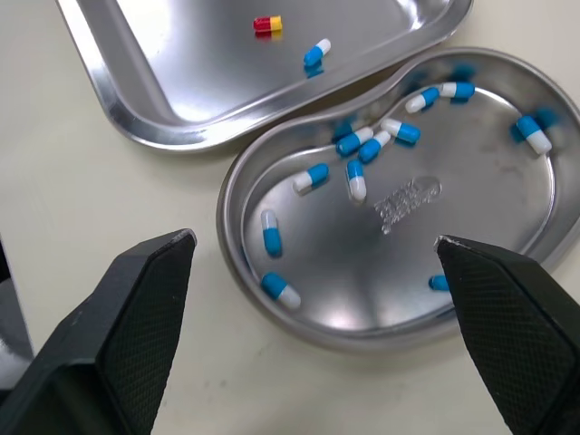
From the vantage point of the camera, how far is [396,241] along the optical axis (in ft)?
0.561

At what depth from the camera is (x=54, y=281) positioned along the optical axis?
171 millimetres

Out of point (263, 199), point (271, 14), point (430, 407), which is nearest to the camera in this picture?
point (430, 407)

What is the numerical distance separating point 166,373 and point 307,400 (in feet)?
0.289

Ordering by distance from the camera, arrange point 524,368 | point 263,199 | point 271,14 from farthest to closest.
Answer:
point 271,14, point 263,199, point 524,368

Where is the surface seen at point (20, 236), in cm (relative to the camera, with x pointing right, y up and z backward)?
(-13.9, -0.9, -18.0)

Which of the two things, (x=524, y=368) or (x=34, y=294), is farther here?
(x=34, y=294)

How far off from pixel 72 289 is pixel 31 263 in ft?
0.091

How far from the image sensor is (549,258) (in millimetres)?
146

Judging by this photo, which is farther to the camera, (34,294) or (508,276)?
(34,294)

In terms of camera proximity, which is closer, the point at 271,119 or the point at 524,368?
the point at 524,368

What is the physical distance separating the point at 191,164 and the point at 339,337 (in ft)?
0.378

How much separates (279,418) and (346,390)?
0.030 metres

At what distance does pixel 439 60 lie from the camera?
180mm

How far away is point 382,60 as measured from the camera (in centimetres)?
17.8

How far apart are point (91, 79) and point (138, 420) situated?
0.566 ft

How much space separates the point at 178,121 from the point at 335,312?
0.132m

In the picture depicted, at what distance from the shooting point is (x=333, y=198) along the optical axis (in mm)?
179

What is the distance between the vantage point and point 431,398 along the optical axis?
0.481ft

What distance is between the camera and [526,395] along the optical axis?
65 mm

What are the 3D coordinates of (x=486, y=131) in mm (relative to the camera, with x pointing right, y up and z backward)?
(104, 47, -188)

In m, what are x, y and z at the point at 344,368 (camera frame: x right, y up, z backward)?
(0.023, -0.064, -0.153)

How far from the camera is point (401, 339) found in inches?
5.42
